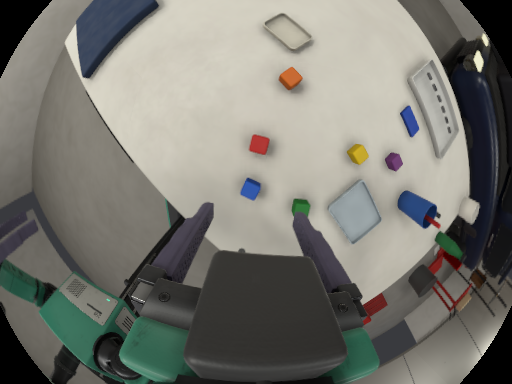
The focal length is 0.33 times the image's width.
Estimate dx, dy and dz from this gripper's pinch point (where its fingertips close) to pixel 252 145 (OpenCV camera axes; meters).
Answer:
(-0.004, -0.105, 0.121)

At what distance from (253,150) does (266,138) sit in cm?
3.1

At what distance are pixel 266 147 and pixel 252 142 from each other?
2.6cm

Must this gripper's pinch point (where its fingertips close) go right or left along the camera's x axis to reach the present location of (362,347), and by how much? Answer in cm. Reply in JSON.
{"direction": "right", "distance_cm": 3.7}

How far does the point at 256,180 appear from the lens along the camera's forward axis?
0.343m

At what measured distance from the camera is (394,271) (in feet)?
1.456

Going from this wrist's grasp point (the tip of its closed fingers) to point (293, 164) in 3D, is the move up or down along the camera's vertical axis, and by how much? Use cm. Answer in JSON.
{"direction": "up", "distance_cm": 7.8}

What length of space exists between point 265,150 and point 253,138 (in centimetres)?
3.0

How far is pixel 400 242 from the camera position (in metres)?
0.396

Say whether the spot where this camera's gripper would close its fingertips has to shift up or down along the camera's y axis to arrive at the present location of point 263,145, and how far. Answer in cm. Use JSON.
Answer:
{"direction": "up", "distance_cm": 10.4}

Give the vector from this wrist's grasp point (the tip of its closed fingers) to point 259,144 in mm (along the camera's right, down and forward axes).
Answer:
(8, -106, 120)

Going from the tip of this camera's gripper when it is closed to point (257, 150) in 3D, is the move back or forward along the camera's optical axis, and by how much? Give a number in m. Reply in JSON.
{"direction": "forward", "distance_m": 0.124}

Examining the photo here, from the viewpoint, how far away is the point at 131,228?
4.699ft

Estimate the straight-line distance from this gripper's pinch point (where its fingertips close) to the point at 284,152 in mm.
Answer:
193

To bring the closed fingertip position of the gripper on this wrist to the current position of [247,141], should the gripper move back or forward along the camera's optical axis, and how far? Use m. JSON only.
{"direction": "forward", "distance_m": 0.150}

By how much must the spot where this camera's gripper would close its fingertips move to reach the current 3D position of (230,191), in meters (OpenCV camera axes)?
(-0.052, -0.024, 0.185)

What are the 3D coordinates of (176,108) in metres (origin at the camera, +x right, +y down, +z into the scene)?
(-0.165, -0.174, 0.294)

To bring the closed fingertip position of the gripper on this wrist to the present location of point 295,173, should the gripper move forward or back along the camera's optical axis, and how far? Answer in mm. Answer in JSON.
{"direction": "forward", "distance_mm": 168}

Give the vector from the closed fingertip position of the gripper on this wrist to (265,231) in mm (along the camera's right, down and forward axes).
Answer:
(24, 68, 216)

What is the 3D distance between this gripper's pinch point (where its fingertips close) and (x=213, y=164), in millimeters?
203
